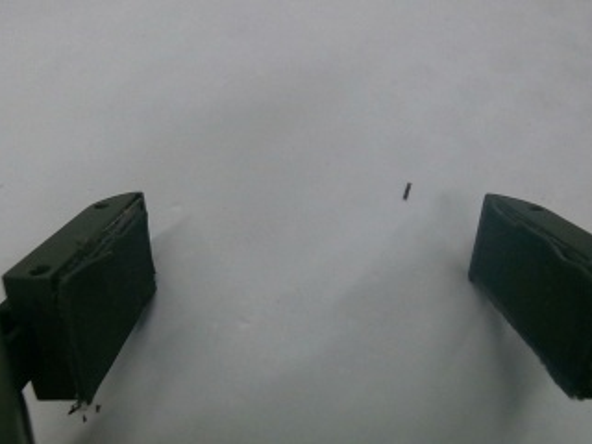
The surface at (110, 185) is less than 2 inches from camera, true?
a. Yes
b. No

b

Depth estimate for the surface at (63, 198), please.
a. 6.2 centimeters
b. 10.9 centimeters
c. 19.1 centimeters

b

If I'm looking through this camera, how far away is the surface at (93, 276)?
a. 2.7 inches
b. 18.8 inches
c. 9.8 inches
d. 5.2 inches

a

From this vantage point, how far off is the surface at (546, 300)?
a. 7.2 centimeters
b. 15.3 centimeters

a

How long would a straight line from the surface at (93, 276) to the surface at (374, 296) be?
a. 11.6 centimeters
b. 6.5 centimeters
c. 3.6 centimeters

b

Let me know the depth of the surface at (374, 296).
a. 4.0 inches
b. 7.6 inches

a

